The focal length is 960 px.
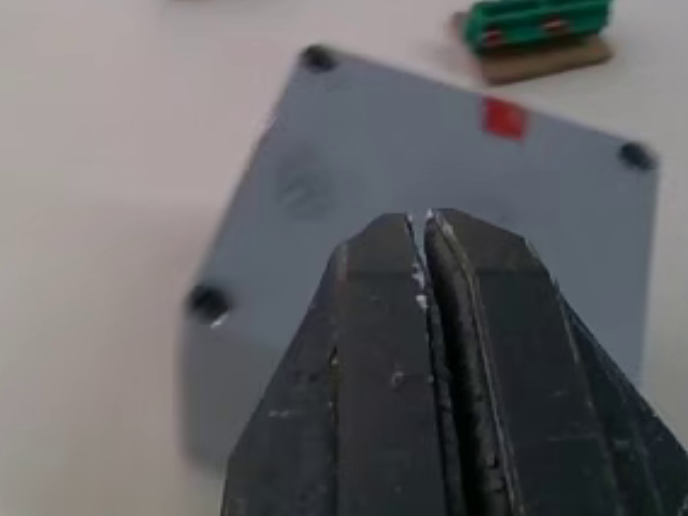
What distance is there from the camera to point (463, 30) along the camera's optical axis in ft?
0.89

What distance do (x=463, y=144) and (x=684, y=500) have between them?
0.403ft

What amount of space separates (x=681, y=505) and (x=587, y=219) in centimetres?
11.6

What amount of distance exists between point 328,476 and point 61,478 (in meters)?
0.13

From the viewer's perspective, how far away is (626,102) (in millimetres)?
263

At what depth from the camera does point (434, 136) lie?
0.592 feet

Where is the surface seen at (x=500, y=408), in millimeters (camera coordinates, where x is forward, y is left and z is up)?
(65, -10, -10)

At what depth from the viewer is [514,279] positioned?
0.08 metres

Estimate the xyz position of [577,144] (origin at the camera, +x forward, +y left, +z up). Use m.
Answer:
(0.184, -0.045, 0.022)

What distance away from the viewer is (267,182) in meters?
0.17

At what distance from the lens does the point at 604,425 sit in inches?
2.59

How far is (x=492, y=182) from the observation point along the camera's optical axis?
0.18m

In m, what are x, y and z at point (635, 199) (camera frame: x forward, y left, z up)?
(0.177, -0.054, 0.011)

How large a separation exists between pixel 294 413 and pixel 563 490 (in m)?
0.02

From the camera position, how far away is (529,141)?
18.2 cm

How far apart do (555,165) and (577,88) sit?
92 mm

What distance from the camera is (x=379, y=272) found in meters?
0.08
